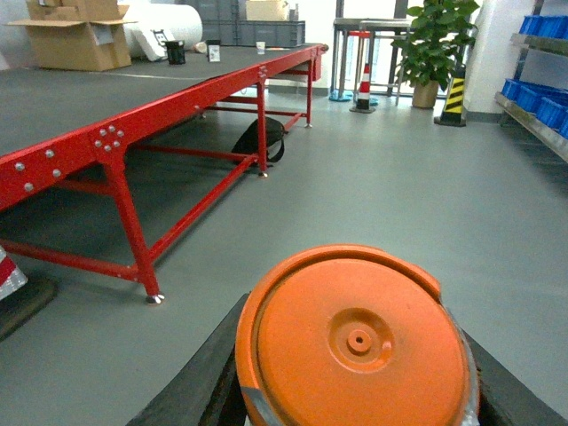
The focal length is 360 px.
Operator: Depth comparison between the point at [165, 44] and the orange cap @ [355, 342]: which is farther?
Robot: The point at [165, 44] is the farther one.
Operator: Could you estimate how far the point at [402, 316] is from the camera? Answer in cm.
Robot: 6.7 cm from the camera.
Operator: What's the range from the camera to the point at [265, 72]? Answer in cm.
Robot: 238.2 cm.
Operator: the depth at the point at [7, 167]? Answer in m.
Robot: The camera is 0.838 m from the point at [7, 167].
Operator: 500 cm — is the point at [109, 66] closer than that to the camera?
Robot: yes
